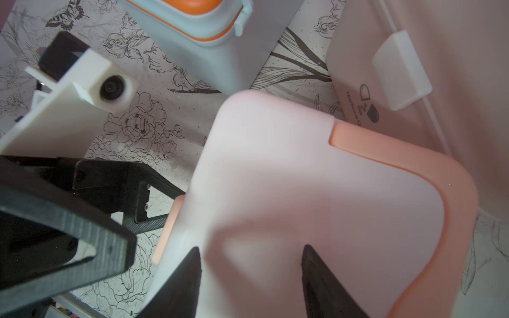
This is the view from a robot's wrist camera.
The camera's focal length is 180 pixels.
The end effector points straight at the white latch at column 403, row 78 after shifting 4.2 inches to the right and 3.0 inches up.
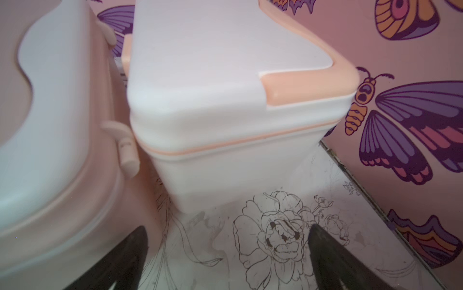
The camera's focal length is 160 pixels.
The end effector points straight at the lid at column 227, row 76 after shifting 0.0 inches to the left and 3.1 inches up.
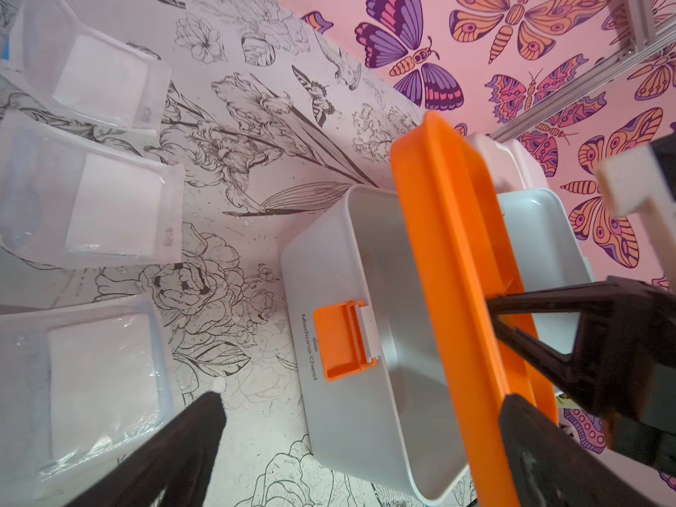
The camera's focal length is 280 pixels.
The end effector points straight at the lid at column 454, row 220 after shifting 1.7 inches to the right and 1.5 inches up.
